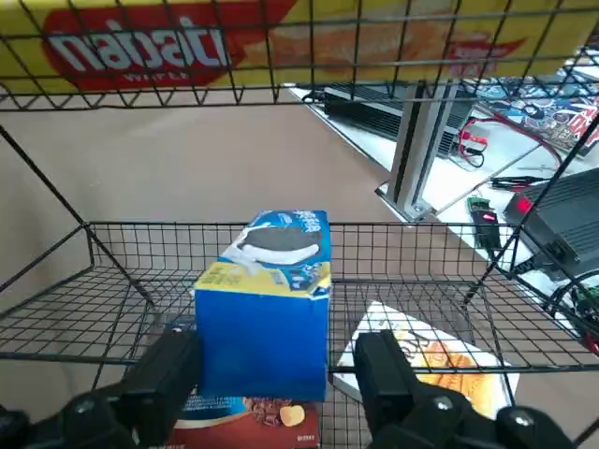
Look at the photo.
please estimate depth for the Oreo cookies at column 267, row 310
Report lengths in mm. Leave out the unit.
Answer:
149
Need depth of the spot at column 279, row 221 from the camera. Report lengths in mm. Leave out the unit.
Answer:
275
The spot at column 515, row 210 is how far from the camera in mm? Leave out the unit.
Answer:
503
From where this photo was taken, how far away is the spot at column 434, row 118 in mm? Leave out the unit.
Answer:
411
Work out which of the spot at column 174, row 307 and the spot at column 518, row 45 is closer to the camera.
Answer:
spot at column 518, row 45
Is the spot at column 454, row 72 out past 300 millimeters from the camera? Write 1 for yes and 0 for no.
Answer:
0
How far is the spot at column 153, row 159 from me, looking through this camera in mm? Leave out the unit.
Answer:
632
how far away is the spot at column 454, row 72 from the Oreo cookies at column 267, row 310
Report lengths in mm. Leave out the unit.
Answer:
110
